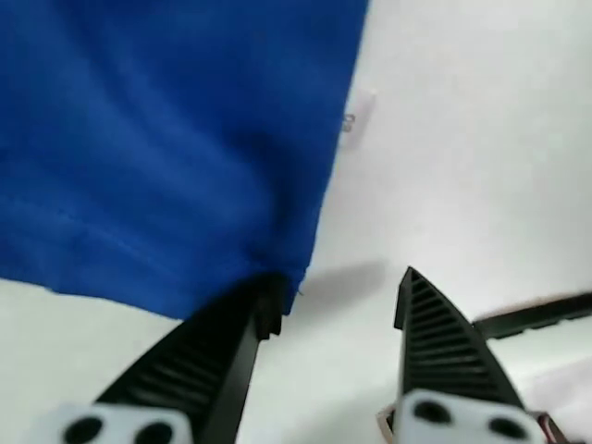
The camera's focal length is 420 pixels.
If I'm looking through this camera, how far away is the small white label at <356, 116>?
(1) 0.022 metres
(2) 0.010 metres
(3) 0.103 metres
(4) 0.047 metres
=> (3) 0.103 metres
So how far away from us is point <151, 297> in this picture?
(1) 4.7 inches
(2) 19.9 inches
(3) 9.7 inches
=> (1) 4.7 inches
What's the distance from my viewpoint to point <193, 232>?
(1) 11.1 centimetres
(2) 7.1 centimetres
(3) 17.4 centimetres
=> (1) 11.1 centimetres
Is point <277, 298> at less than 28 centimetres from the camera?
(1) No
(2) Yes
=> (2) Yes
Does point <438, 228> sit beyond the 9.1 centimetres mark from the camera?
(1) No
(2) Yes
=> (2) Yes
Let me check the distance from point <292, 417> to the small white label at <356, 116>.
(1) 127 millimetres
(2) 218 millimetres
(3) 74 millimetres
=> (1) 127 millimetres
